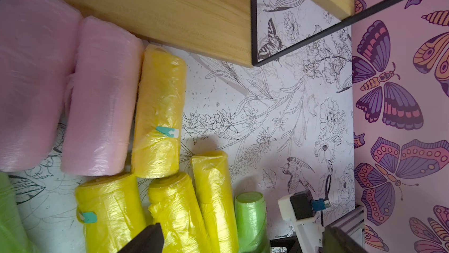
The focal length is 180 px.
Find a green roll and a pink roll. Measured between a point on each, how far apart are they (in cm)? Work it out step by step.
Green roll: pixel (250, 201), depth ≈ 28.3 cm
Pink roll: pixel (103, 85), depth ≈ 17.3 cm
Offset in the image plane ≈ 20.4 cm
Depth offset = 28.3 − 17.3 = 11.0 cm
Distance = √(offset in the image plane² + depth offset²) = √(20.4² + 11.0²) = 23.2 cm
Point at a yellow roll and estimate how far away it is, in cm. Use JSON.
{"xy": [161, 94], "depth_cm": 20.0}
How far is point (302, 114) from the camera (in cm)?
42.5
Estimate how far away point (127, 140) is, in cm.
19.6
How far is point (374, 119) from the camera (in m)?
0.574
